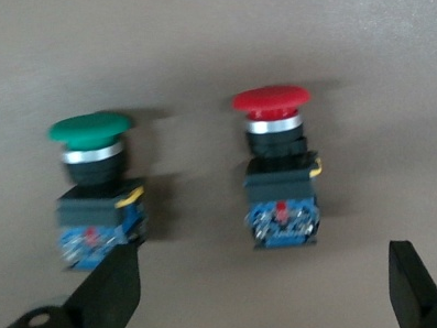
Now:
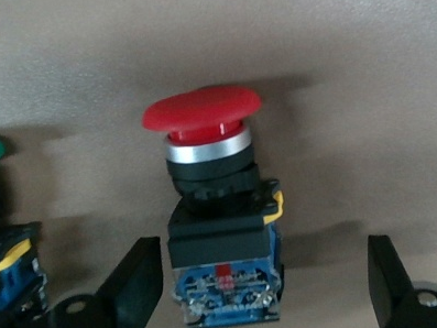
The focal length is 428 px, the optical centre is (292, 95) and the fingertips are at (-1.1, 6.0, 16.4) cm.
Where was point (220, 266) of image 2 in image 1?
[279, 203]
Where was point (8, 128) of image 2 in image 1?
[129, 109]
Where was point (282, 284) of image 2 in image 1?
[320, 217]
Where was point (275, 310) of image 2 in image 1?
[314, 236]
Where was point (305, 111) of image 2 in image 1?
[337, 105]
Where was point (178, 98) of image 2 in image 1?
[252, 91]
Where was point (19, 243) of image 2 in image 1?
[136, 188]
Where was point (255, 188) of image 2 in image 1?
[304, 153]
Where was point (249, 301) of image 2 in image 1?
[297, 228]
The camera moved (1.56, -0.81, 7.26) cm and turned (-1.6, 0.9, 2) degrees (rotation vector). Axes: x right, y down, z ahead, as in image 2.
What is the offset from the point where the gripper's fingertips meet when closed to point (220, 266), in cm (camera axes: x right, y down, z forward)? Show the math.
Same point in image 1: (279, 203)
Lens distortion: small
With the camera's turn undone = (279, 203) rotated by (1.6, -0.9, -2) degrees = (276, 191)
Parallax in y = 191 - 266 = -75 px
Pixels from centre = 191 - 95 = 96 px
Depth = (focal length · move down - pixels from centre · move ahead) / parallax = (428 · (-0.81) - 96 · 7.26) / (-75) = (-346.68 - 696.96) / (-75) = -1043.64 / (-75) = 13.9 cm
Right of the camera = (x - centre x) · depth / focal length = (220 - 292) · 13.9 / 428 = -2.3 cm
Down from the camera = (y - centre y) · depth / focal length = (266 - 95) · 13.9 / 428 = 5.6 cm
Offset = (right, down, depth) - fingertips = (-2.3, 5.6, 13.9) - (-1.1, 6.0, 16.4) = (-1.2, -0.4, -2.5) cm
Would closing now pinch that exact spot? yes
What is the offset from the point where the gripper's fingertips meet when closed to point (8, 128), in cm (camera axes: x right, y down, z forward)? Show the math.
Same point in image 1: (129, 109)
Lens distortion: small
With the camera's turn undone = (129, 109) rotated by (1.6, -0.9, -2) degrees = (122, 103)
Parallax in x = 122 - 8 = 114 px
Pixels from centre = 122 - 292 = -170 px
Depth = (focal length · move right - pixels from centre · move ahead) / parallax = (428 · 1.56 - (-170) · 7.26) / 114 = (667.68 - (-1234.2)) / 114 = 1901.88 / 114 = 16.7 cm
Right of the camera = (x - centre x) · depth / focal length = (8 - 292) · 16.7 / 428 = -11.1 cm
Down from the camera = (y - centre y) · depth / focal length = (128 - 95) · 16.7 / 428 = 1.3 cm
Offset = (right, down, depth) - fingertips = (-11.1, 1.3, 16.7) - (-1.1, 6.0, 16.4) = (-10.0, -4.7, 0.3) cm
Would closing now pinch that exact spot? no
